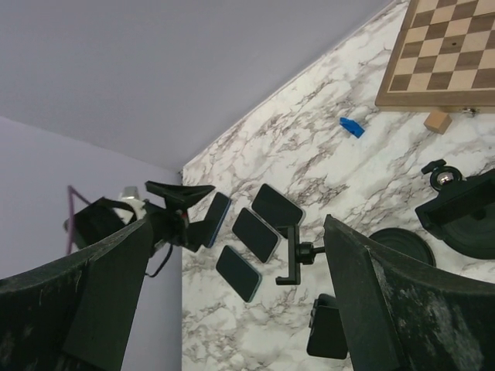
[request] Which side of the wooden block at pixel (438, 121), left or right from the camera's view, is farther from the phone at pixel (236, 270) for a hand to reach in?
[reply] Right
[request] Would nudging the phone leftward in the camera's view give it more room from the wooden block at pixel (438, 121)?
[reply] Yes
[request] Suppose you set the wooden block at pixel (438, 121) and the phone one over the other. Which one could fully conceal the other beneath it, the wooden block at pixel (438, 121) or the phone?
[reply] The phone
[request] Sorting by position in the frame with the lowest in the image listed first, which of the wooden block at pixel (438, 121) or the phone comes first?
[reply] The phone
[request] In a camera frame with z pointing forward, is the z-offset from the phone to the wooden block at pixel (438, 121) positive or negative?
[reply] Negative
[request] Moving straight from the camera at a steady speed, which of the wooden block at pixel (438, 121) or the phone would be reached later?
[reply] The phone
